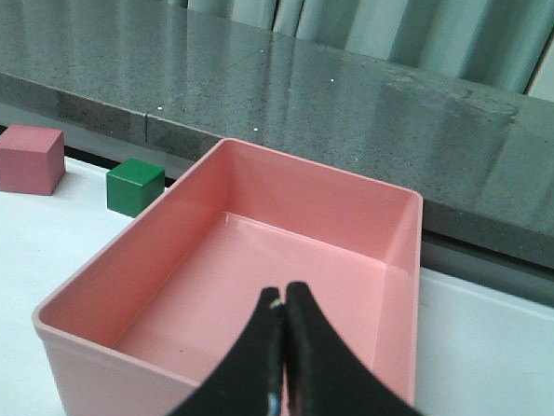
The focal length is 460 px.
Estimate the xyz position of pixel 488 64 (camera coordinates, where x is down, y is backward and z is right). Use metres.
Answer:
(-0.325, -1.036, 0.480)

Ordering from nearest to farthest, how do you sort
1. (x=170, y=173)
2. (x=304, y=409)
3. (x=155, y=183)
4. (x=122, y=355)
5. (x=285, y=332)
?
(x=304, y=409), (x=285, y=332), (x=122, y=355), (x=155, y=183), (x=170, y=173)

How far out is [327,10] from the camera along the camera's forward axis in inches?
41.31

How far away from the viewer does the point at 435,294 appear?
523 mm

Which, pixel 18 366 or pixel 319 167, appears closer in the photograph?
pixel 18 366

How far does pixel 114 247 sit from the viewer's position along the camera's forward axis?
1.156ft

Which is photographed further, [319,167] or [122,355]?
[319,167]

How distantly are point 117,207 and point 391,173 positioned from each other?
32.9 cm

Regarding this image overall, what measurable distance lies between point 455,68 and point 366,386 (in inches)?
43.11

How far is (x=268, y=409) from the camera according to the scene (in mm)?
66

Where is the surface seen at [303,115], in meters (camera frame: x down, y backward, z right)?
(-0.136, -0.666, 0.038)

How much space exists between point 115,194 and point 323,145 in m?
0.260

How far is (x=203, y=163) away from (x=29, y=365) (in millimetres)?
235

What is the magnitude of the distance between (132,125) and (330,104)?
0.315m

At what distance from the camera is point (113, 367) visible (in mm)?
276

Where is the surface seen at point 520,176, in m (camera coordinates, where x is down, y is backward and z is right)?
(-0.042, -0.621, 0.330)

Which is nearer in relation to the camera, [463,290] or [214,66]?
[463,290]

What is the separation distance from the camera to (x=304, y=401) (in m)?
0.071

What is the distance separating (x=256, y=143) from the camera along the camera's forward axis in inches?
21.88

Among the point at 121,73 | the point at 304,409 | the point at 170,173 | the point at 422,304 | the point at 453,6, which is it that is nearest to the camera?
the point at 304,409

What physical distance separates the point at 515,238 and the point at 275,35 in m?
0.752

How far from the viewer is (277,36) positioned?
1058mm

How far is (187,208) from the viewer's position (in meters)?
0.467
